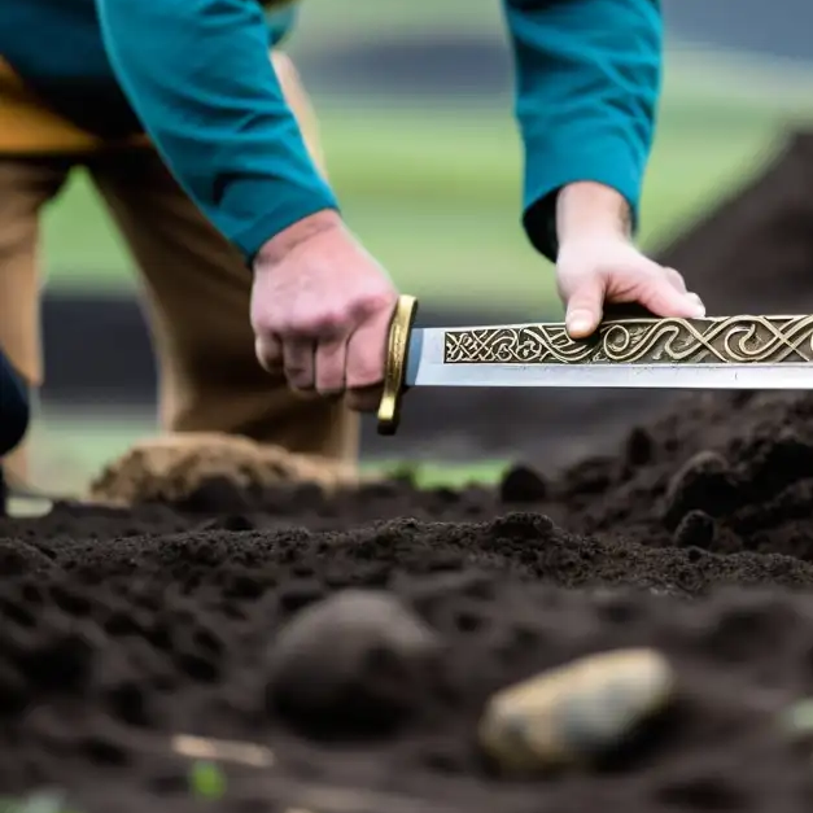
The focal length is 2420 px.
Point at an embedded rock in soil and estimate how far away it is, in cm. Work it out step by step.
Position in the image: (577, 711)
Edge pixels: (484, 747), (674, 677)
Apparent size = √((674 - 484)² + (747 - 677)²) = 202 px
Real size ≈ 8.5 cm
Depth = focal length · real size / apparent size = 2420 · 8.5 / 202 = 101.8 cm
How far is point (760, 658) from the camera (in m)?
1.073
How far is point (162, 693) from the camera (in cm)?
108.0
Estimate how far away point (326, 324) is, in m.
1.509
